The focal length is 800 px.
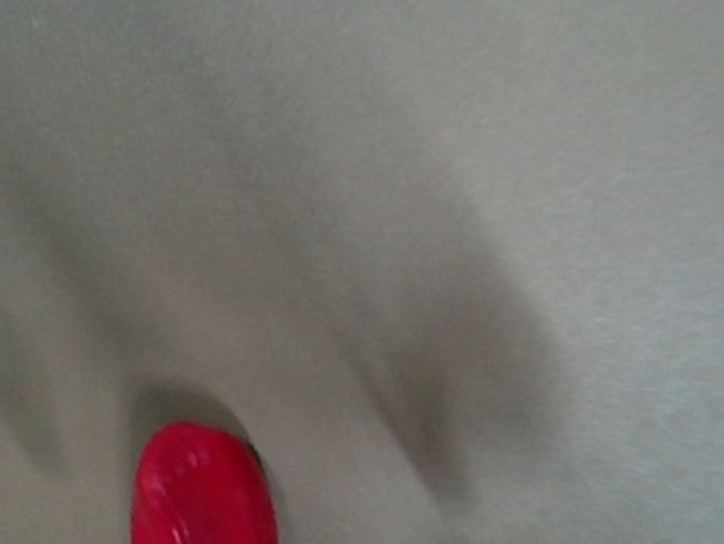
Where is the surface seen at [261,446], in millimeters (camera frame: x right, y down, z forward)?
(-23, 40, 179)

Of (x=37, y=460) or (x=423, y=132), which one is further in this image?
(x=37, y=460)

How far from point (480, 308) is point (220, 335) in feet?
0.187

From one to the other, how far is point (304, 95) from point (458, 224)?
0.041 metres

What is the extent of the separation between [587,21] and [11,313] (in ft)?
0.455

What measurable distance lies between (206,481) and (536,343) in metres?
0.075

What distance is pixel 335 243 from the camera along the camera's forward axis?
0.555 ft

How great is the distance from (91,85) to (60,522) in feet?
0.339

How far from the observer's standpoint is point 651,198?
162 millimetres

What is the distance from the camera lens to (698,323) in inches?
6.51

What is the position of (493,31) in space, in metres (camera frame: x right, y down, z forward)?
(0.026, -0.047, 0.160)

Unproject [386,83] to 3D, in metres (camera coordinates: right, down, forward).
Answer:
(0.005, -0.038, 0.163)

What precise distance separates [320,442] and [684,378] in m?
0.078

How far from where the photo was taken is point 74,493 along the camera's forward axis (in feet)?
0.608

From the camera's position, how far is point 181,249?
0.566 feet

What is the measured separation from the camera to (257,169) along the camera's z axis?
16.8cm

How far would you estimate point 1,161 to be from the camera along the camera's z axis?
0.173m

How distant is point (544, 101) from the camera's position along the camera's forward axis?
0.161 metres

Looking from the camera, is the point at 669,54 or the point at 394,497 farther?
the point at 394,497

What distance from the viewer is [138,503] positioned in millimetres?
161
